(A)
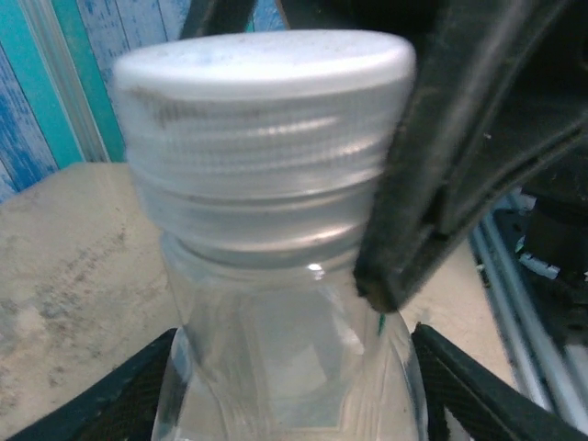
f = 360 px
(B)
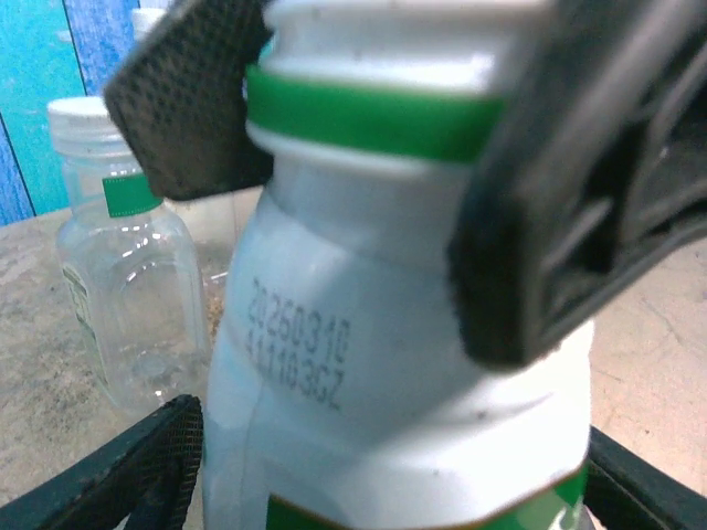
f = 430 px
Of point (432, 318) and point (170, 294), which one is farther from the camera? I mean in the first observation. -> point (170, 294)
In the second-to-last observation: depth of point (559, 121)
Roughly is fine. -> 7 cm
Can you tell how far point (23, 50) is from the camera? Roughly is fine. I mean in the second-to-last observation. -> 63 cm
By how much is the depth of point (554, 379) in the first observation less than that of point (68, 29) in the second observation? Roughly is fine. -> 22 cm
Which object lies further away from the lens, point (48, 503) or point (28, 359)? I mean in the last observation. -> point (28, 359)
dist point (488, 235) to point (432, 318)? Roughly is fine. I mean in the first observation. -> 16 cm
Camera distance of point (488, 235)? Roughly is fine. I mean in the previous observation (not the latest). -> 42 cm
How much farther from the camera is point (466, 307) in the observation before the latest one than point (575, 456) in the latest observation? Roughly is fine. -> 26 cm
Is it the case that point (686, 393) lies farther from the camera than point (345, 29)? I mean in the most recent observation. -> yes
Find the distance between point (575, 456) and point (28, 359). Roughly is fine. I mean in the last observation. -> 32 cm
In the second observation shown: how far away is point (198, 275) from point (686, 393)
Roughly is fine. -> 31 cm
